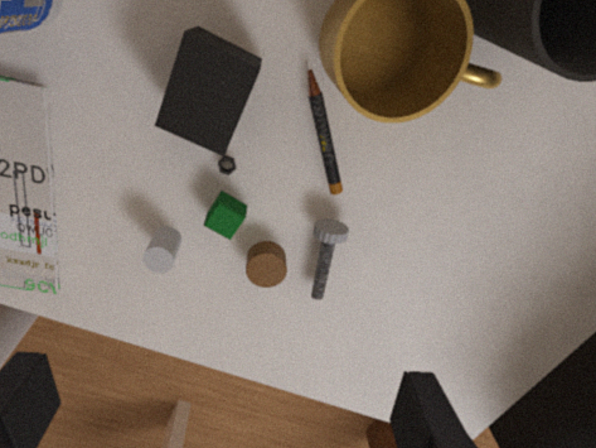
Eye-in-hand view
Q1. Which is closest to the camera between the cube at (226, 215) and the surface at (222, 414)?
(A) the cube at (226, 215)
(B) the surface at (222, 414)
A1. A

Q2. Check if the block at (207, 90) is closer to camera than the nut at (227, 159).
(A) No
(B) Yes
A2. B

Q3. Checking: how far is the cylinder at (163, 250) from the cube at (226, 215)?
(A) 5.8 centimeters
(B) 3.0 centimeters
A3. A

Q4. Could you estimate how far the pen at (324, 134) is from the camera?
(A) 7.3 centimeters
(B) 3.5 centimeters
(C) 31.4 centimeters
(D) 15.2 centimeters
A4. C

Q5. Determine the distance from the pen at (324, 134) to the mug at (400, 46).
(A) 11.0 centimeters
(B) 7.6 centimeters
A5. B

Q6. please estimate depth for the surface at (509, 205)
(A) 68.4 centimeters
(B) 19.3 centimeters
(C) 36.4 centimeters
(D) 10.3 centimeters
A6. C

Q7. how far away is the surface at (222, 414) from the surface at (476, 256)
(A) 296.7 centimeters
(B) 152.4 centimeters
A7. B

